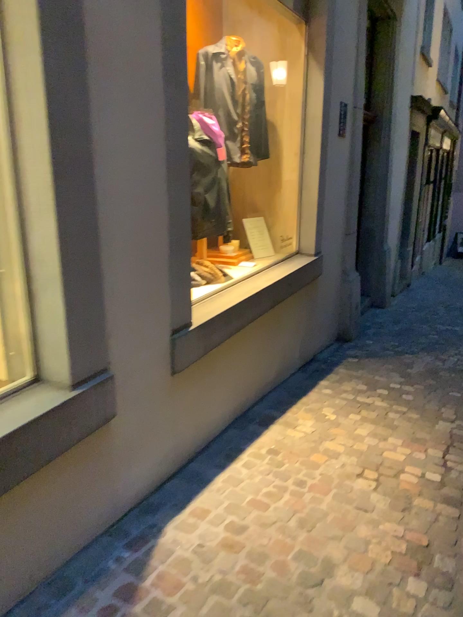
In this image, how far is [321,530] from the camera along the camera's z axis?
2104mm

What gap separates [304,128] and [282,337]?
1.63 meters

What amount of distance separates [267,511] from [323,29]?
3354 millimetres

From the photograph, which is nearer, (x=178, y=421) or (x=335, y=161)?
(x=178, y=421)

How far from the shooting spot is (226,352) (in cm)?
286

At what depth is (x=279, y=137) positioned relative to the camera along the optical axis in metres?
4.12

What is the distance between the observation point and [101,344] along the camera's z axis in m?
1.81

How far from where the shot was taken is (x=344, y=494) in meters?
2.38

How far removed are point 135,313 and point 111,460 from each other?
1.90 ft

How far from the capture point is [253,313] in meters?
3.06

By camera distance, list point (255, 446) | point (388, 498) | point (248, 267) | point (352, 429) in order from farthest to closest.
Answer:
point (248, 267), point (352, 429), point (255, 446), point (388, 498)

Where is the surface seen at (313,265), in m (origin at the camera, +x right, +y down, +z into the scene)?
(0.67, -0.30, 4.15)

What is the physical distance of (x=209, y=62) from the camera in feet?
11.6

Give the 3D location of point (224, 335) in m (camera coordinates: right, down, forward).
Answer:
(-0.03, 0.18, 2.75)

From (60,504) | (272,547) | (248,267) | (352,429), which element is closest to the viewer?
(60,504)

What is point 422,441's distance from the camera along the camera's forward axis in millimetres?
3012

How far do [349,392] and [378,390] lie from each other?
26 centimetres

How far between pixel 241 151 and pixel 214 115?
0.31 m

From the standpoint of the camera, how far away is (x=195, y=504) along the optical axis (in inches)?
86.3

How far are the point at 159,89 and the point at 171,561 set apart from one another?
1.76 metres

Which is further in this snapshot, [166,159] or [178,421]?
[178,421]

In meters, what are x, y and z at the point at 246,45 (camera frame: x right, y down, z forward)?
(0.12, -1.94, 3.87)

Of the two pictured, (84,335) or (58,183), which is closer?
(58,183)
